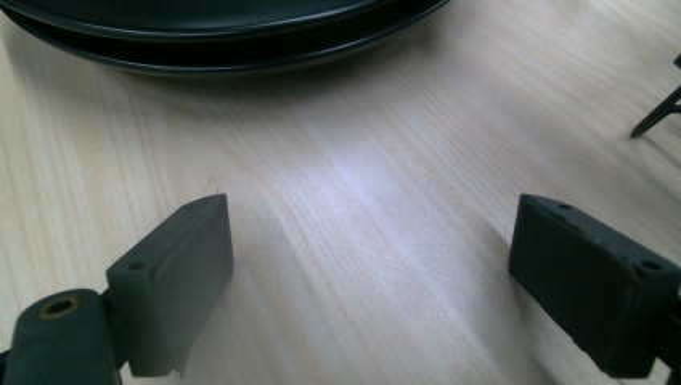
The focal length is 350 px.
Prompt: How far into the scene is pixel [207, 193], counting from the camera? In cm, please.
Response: about 11.5 centimetres

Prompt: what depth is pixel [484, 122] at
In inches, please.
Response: about 4.9 inches

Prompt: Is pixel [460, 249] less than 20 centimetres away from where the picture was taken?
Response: yep

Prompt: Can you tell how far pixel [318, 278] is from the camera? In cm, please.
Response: about 10.0 centimetres

